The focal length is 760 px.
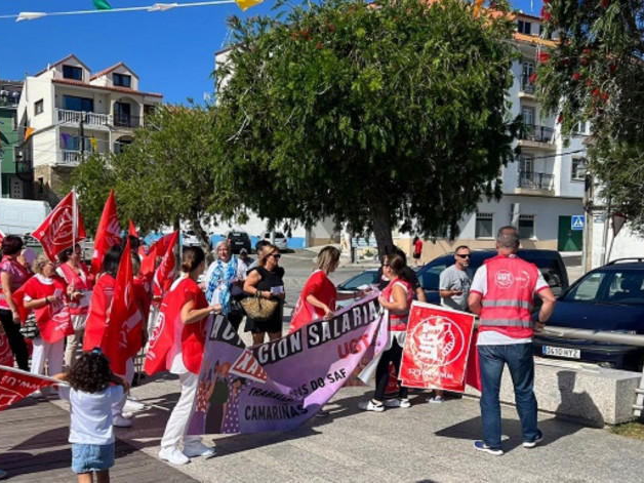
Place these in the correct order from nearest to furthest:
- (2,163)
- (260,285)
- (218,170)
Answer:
(260,285)
(218,170)
(2,163)

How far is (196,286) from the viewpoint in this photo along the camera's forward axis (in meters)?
6.03

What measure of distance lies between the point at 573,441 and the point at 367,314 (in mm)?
2336

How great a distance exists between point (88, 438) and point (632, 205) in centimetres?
2148

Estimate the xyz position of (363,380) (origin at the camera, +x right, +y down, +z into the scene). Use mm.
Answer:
(441, 1482, 8047)

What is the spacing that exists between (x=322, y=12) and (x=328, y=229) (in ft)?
135

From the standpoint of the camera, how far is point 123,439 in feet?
22.1

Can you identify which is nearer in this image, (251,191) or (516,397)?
(516,397)

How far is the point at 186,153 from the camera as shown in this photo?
17936 millimetres

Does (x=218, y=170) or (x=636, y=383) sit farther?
(x=218, y=170)

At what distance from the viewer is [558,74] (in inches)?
305

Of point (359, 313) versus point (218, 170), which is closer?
point (359, 313)

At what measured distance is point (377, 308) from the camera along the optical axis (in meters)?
8.00

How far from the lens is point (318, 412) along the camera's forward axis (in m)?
7.63

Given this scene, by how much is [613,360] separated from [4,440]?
21.7 ft

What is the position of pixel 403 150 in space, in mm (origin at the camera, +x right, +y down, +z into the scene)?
(1195, -1340, 11122)

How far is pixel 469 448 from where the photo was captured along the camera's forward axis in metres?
6.52

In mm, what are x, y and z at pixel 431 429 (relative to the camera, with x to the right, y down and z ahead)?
(1032, 1774, 7169)

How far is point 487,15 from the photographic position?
11745 millimetres

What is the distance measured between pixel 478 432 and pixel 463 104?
17.7ft

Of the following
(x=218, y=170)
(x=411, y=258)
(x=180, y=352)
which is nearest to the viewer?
(x=180, y=352)

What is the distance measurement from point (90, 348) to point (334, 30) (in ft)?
22.1

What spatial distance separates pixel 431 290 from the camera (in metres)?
12.6
